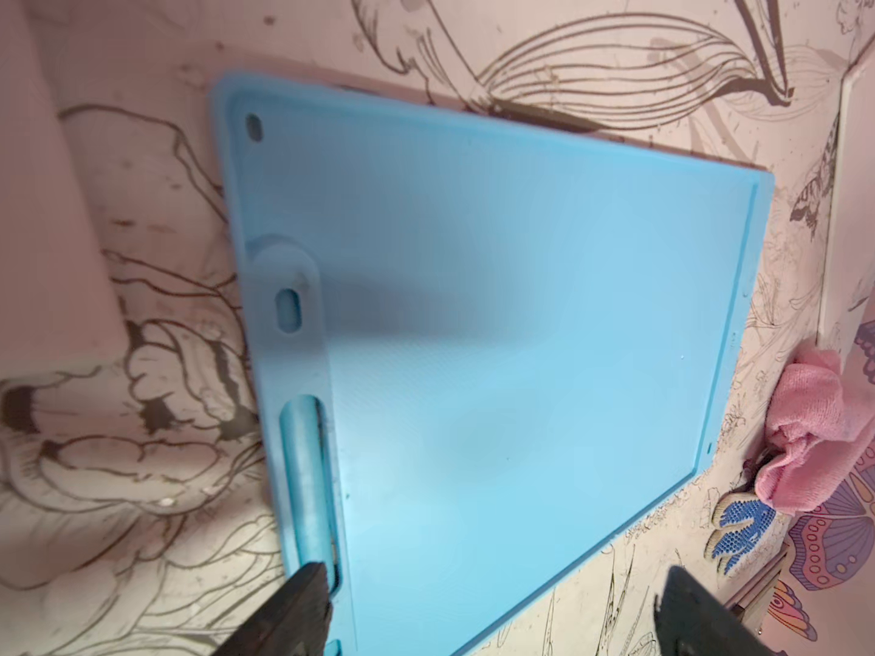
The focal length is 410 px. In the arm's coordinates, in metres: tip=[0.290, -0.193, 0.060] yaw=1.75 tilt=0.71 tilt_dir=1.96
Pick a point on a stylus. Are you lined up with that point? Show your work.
Stylus: pixel (307, 480)
Spot straight below the gripper: (397, 484)
Gap right in the picture ≈ -0.025 m
Gap up in the picture ≈ 0.013 m
Picture right, in the arm's axes = (cos(yaw), sin(yaw)) = (cos(1.75), sin(1.75)) = (-0.178, 0.984)
Picture up, in the arm's axes = (-sin(yaw), cos(yaw)) = (-0.984, -0.178)
Move = gap right · picture right + gap up · picture up = -0.025 · (-0.178, 0.984) + 0.013 · (-0.984, -0.178) = (-0.008, -0.027) m
Target = tip + move = (0.290, -0.193) + (-0.008, -0.027) = (0.282, -0.220) m
Distance to move = √((-0.008)² + (-0.027)²) = 0.028 m
Lined up (within 0.02 m)? 0.028 ≥ 0.02, so no
